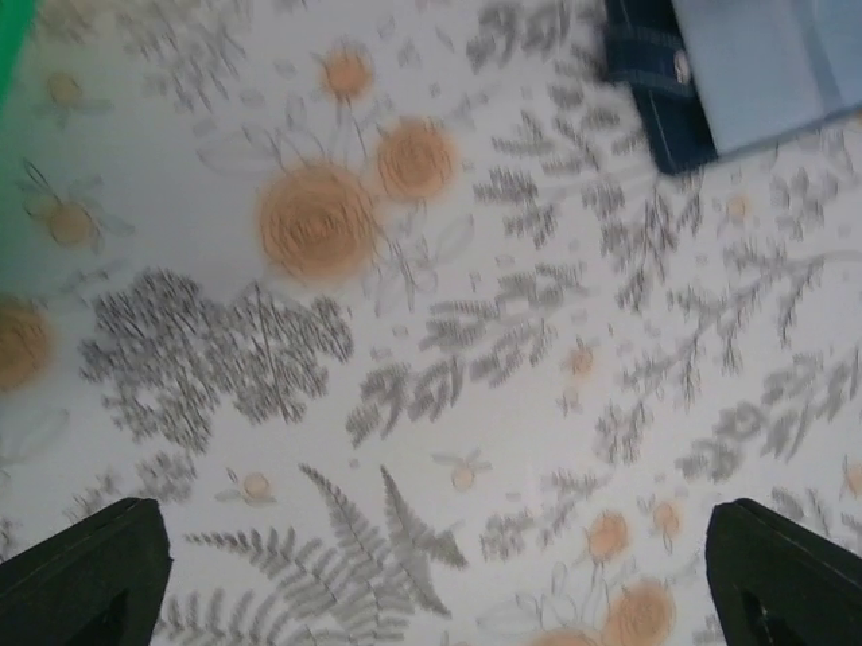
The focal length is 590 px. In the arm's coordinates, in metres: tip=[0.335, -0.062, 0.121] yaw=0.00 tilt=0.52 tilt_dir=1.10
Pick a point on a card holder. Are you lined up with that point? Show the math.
Card holder: pixel (645, 54)
Going straight down, the gripper lands at: (359, 428)
Offset right in the picture ≈ 0.107 m
Offset up in the picture ≈ 0.137 m
Picture right, in the arm's axes = (cos(yaw), sin(yaw)) = (cos(0.00), sin(0.00)) = (1.000, 0.000)
Picture up, in the arm's axes = (-sin(yaw), cos(yaw)) = (0.000, 1.000)
Move = offset right × picture right + offset up × picture up = 0.107 × (1.000, 0.000) + 0.137 × (0.000, 1.000) = (0.107, 0.137) m
Goal = tip + move = (0.335, -0.062) + (0.107, 0.137) = (0.442, 0.075) m
Length of the move = √(0.107² + 0.137²) = 0.174 m
Lined up (within 0.02 m)? 0.174 ≥ 0.02, so no
